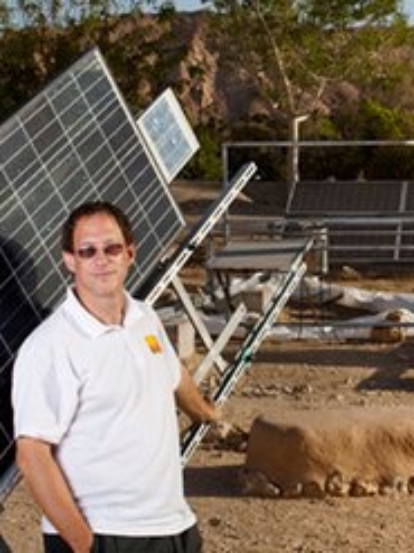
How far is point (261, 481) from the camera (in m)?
8.699
